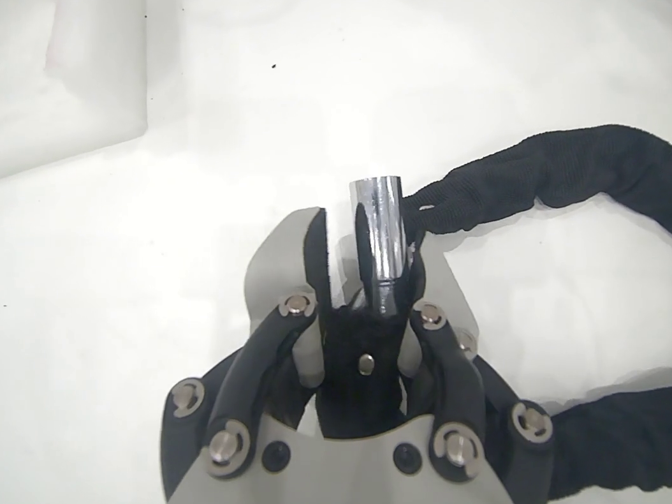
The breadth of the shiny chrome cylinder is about 18 mm.
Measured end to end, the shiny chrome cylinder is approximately 48 mm.
